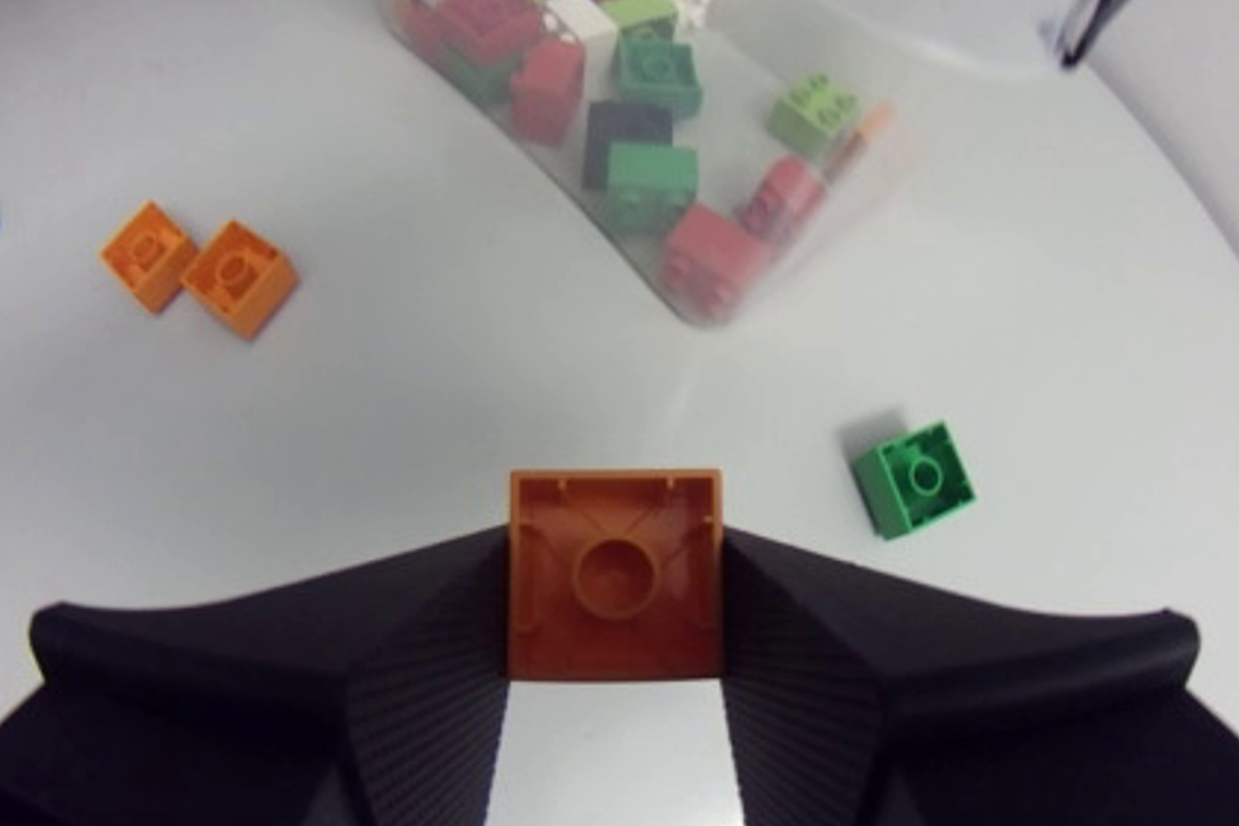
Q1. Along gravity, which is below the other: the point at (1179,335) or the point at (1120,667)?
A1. point at (1179,335)

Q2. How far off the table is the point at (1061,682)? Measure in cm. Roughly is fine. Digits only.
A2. 17

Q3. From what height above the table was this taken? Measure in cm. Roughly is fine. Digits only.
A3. 21

